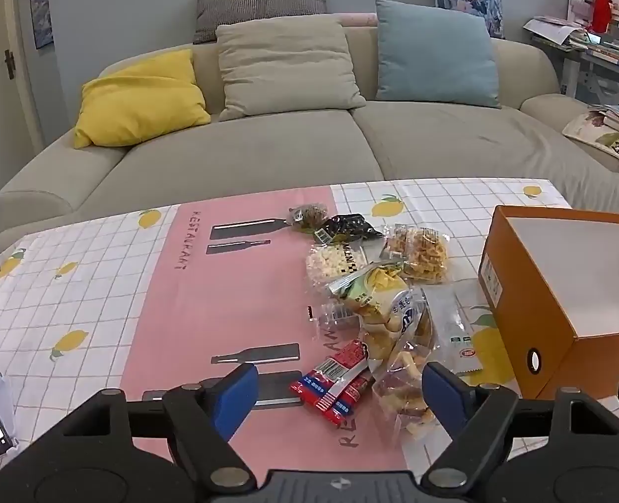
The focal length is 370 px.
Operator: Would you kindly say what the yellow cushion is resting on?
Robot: On the sofa.
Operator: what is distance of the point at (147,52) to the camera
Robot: 1.306 m
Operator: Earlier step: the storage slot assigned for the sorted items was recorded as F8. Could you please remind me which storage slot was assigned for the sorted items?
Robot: The assigned storage slot was F8.
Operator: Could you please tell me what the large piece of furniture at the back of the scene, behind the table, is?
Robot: It is a beige sofa.
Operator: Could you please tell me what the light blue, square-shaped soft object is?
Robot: It is a cushion.
